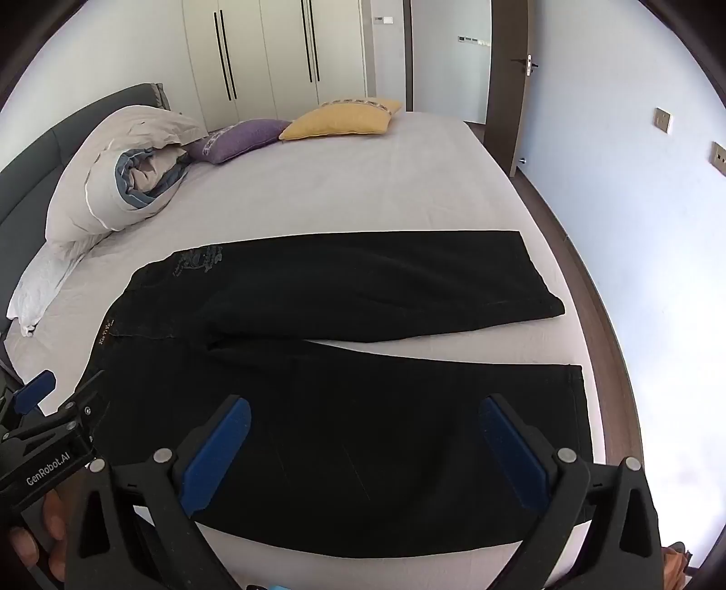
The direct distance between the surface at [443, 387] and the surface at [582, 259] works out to 1766 millimeters.
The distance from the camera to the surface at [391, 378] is 288 millimeters.
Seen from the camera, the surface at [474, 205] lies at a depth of 512 millimeters.
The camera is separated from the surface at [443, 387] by 273 millimeters.
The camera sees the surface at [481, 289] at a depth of 339 millimeters.
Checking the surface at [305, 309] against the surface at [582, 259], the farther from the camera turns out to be the surface at [582, 259].
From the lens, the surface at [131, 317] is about 383 millimeters away.
